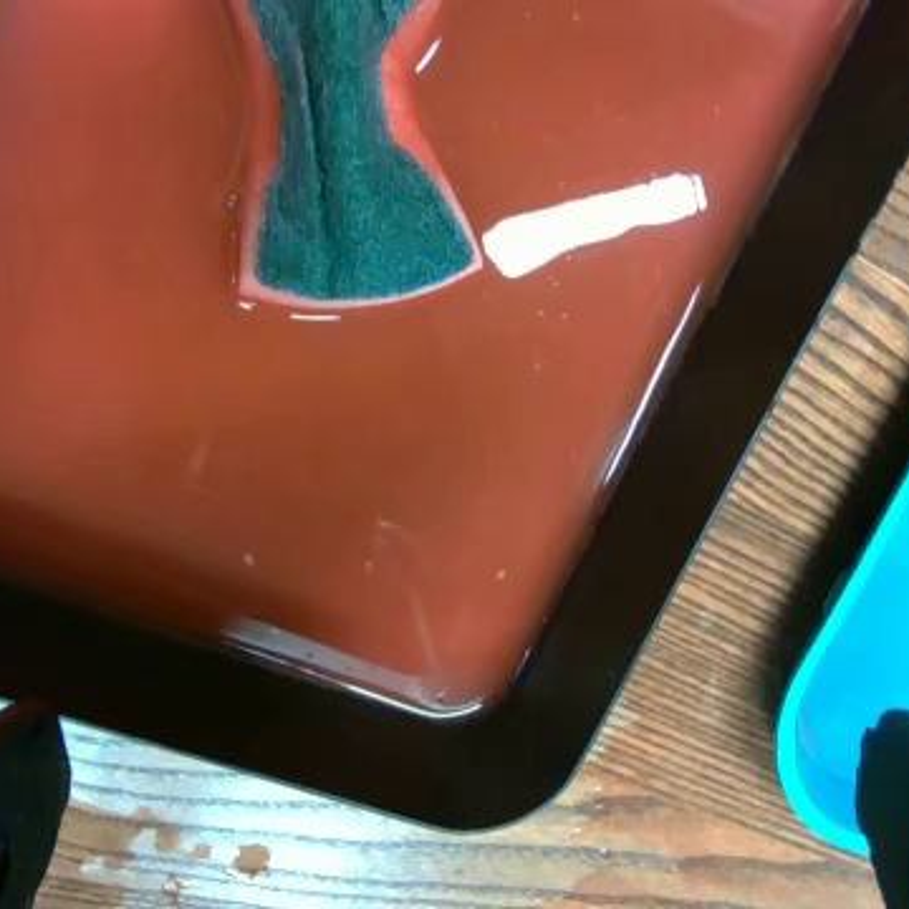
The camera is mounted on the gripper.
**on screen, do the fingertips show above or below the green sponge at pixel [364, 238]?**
below

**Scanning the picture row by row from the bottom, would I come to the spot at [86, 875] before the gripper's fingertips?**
yes

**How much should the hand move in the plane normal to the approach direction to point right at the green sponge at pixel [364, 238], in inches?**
0.7 in left and 1.6 in up

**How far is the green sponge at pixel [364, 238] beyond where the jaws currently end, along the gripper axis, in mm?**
92 mm

